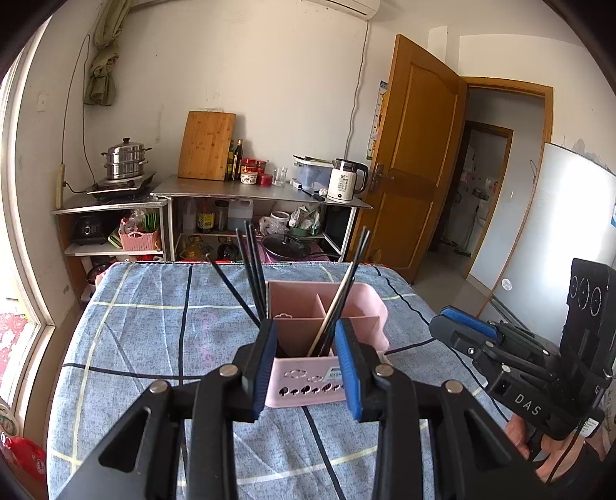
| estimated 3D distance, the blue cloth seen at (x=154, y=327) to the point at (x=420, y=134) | 1.74m |
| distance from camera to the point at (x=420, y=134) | 1.30m |
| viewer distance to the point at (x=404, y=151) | 1.34m |
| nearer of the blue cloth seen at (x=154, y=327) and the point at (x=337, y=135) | the blue cloth seen at (x=154, y=327) |
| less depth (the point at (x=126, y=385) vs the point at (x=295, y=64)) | the point at (x=126, y=385) |
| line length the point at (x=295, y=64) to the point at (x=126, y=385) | 1.77m |
